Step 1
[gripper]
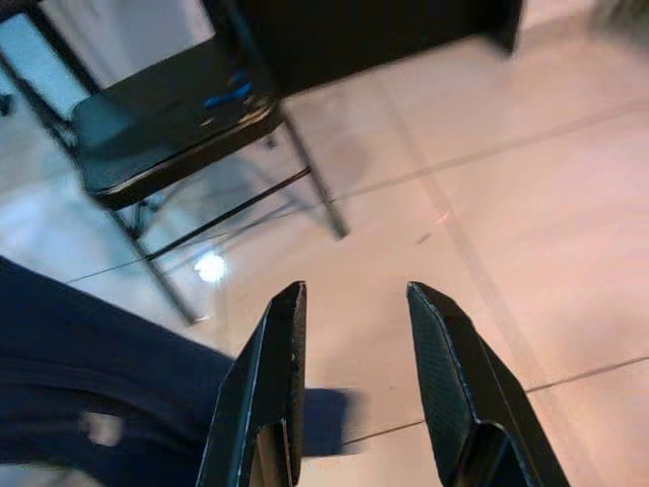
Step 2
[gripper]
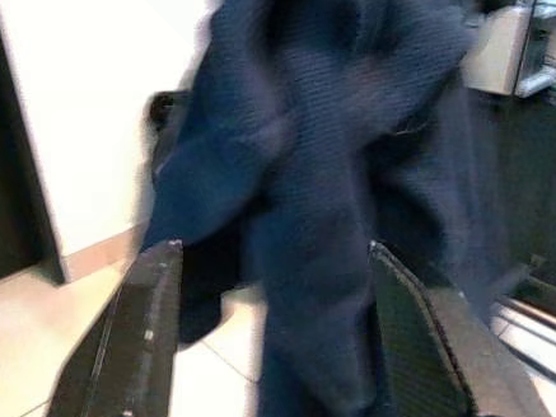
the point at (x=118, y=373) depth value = 0.074 metres
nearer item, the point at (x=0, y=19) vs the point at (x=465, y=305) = the point at (x=465, y=305)
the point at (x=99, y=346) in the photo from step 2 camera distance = 0.078 metres
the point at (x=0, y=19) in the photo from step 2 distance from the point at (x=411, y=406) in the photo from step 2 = 1.053 metres
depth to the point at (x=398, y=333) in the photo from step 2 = 0.094 metres
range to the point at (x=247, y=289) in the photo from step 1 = 0.919 metres
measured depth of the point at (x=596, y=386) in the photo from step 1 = 0.681 metres
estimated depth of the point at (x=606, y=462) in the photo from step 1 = 0.622 metres
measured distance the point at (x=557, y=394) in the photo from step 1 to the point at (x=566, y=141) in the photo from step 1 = 0.568 metres
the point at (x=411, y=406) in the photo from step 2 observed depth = 0.087 metres
